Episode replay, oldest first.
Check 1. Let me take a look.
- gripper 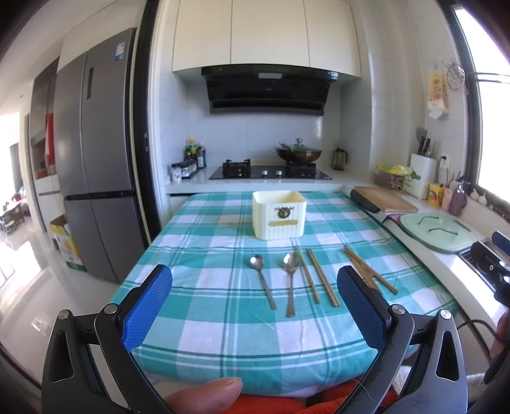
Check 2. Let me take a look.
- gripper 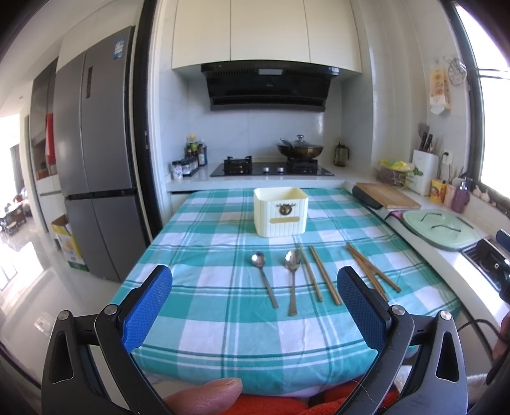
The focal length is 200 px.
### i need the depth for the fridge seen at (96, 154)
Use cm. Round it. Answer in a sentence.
The camera sees the fridge seen at (96, 154) at a depth of 88 cm.

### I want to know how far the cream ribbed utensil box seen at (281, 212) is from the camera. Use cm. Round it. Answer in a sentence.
The z-distance from the camera to the cream ribbed utensil box seen at (281, 212) is 58 cm.

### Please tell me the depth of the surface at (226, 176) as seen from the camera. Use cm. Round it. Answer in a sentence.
The z-distance from the camera to the surface at (226, 176) is 112 cm.

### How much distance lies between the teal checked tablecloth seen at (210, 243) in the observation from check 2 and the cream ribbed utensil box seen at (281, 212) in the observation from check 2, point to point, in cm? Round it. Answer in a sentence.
The 3D distance between the teal checked tablecloth seen at (210, 243) in the observation from check 2 and the cream ribbed utensil box seen at (281, 212) in the observation from check 2 comes to 23 cm.

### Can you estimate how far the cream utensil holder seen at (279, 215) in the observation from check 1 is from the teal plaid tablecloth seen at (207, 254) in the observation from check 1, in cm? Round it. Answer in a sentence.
distance from the teal plaid tablecloth seen at (207, 254) in the observation from check 1 to the cream utensil holder seen at (279, 215) in the observation from check 1 is roughly 24 cm

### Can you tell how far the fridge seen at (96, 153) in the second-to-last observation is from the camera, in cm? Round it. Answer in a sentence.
The estimated depth of the fridge seen at (96, 153) in the second-to-last observation from the camera is 88 cm.

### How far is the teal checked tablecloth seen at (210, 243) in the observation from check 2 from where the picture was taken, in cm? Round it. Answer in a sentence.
The teal checked tablecloth seen at (210, 243) in the observation from check 2 has a depth from the camera of 59 cm.

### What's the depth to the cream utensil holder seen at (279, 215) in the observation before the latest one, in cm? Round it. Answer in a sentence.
The z-distance from the camera to the cream utensil holder seen at (279, 215) in the observation before the latest one is 59 cm.

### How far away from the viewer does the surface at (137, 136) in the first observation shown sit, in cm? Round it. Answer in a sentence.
The range from the camera to the surface at (137, 136) in the first observation shown is 85 cm.

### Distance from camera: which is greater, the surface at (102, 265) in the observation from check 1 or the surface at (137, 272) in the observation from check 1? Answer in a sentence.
Of the surface at (102, 265) in the observation from check 1 and the surface at (137, 272) in the observation from check 1, the one farther from the camera is the surface at (102, 265) in the observation from check 1.

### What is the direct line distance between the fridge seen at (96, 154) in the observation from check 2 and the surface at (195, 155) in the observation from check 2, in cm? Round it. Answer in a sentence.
The direct distance between the fridge seen at (96, 154) in the observation from check 2 and the surface at (195, 155) in the observation from check 2 works out to 73 cm.

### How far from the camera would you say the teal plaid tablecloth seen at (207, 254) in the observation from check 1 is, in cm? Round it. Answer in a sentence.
The estimated depth of the teal plaid tablecloth seen at (207, 254) in the observation from check 1 from the camera is 54 cm.

